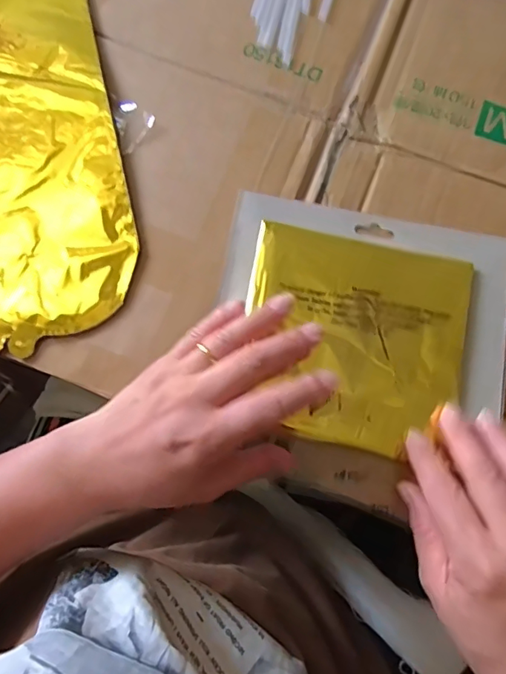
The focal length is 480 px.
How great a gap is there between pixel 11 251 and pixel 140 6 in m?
0.230

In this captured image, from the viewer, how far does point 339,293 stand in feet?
1.059

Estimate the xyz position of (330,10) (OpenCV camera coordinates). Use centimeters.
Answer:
(6.3, -26.5, 39.2)

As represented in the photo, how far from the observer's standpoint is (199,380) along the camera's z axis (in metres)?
0.264

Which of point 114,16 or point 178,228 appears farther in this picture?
point 114,16

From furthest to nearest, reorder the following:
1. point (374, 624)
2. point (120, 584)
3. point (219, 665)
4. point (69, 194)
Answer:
point (374, 624), point (69, 194), point (219, 665), point (120, 584)

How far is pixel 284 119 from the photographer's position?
363 mm

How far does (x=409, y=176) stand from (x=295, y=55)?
0.441ft

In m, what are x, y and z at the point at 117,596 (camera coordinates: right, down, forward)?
(-0.070, 0.135, 0.251)

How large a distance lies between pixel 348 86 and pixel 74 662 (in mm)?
399

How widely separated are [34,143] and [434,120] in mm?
296

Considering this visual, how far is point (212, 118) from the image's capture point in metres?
0.362

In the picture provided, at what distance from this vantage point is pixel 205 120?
1.187 ft

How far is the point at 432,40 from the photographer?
0.387 metres

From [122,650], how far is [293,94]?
37.2 cm

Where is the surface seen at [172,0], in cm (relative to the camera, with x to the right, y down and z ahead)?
(-6.6, -27.3, 39.3)

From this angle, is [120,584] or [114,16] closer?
[120,584]

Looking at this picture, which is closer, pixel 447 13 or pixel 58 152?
pixel 58 152

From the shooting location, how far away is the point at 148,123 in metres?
0.354

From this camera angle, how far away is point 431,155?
0.358m

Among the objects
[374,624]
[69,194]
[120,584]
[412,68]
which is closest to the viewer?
[120,584]

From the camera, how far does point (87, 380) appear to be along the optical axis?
0.316 metres

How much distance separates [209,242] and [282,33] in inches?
7.42
